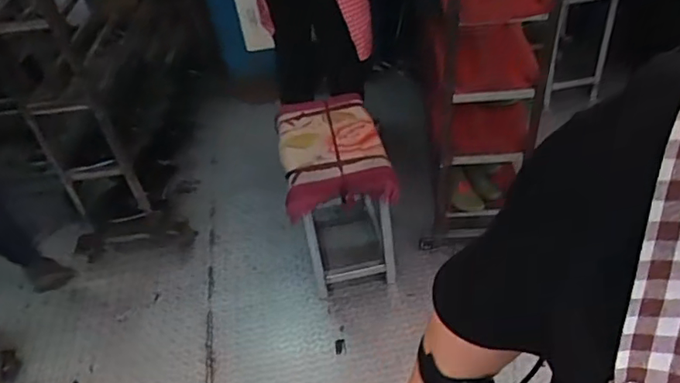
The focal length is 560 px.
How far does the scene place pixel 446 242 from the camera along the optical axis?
1965mm

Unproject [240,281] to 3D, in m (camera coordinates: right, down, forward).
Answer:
(-0.356, 0.323, 2.017)

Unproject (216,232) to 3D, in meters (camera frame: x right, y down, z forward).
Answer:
(-0.497, 0.167, 2.270)

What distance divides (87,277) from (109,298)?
13.2 cm

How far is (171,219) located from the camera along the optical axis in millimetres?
2160

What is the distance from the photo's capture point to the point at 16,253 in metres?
1.928

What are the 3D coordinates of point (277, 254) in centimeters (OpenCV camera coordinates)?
(-23.7, 24.0, 214.1)

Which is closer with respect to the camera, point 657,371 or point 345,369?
point 657,371

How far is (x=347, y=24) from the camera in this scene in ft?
7.162

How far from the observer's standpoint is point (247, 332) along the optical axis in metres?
1.823

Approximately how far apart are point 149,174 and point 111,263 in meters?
0.434

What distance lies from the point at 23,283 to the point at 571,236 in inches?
90.25

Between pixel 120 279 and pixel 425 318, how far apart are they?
3.634 feet

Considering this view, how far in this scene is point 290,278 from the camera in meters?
2.018

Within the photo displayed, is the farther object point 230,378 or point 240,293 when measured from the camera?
point 240,293

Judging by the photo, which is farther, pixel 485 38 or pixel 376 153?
pixel 376 153

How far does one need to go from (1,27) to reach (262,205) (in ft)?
3.999

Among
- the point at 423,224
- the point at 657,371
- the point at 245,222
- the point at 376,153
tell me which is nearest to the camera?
the point at 657,371

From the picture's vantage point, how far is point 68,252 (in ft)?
6.755

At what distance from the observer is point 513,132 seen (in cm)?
168.0

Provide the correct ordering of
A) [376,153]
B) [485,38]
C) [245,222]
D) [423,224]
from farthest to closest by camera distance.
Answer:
[245,222], [423,224], [376,153], [485,38]

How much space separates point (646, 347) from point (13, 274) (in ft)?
7.491

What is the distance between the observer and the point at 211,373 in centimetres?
172.1
